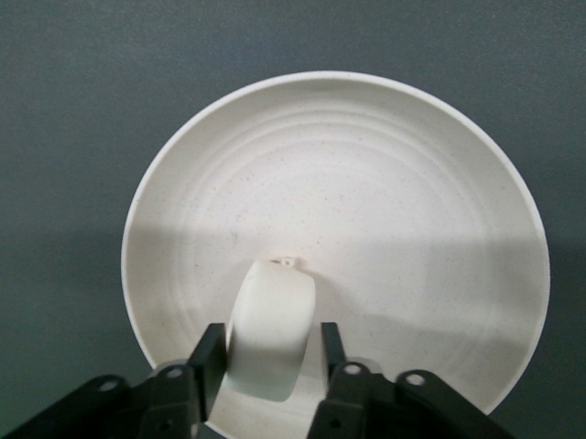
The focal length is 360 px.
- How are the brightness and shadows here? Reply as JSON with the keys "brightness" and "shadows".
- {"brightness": "moderate", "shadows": "soft, across the lower part of the scene"}
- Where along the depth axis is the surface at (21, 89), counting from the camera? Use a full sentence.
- The picture puts the surface at (21, 89) at a depth of 0.190 m.
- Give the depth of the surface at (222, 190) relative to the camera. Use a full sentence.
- The estimated depth of the surface at (222, 190) from the camera is 0.179 m.
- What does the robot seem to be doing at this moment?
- Picking up or placing a white object
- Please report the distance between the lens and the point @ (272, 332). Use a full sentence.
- The distance between the camera and the point @ (272, 332) comes out to 0.148 m.
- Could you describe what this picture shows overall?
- A round off-white plate with faint rings and small specks sits on a dark grey-green surface. A smooth white object with a small loop at one end lies on it, between two black gripper fingers that reach in from the bottom edge. Soft shadows fall across the lower part of the plate.
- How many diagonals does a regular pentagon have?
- Five
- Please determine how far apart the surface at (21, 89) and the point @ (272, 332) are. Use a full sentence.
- The estimated distance from the point @ (272, 332) to the surface at (21, 89) is 0.186 m.
